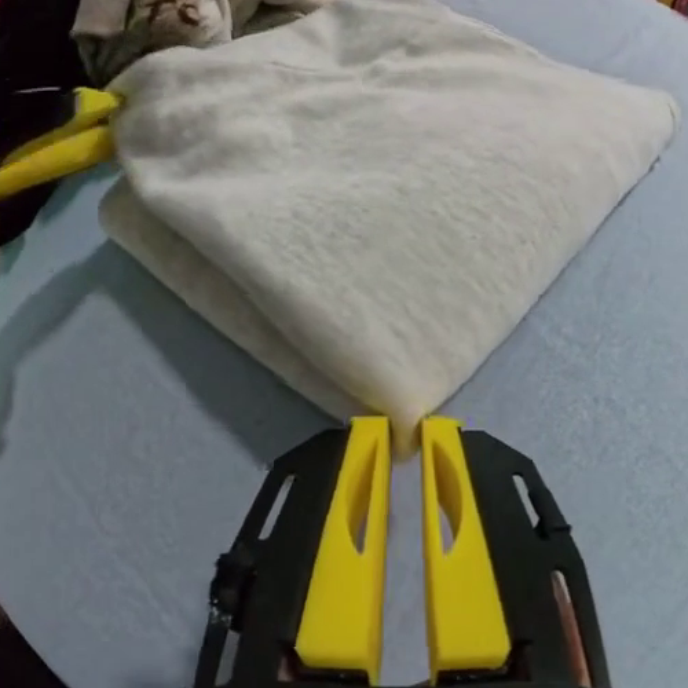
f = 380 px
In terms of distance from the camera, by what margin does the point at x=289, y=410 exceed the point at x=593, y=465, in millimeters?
Approximately 48 millimetres.
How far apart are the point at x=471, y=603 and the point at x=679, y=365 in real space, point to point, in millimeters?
roughly 184 millimetres
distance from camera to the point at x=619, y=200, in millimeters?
It's about 194 millimetres away.
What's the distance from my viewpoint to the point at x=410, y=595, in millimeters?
Somewhere near 156 millimetres.
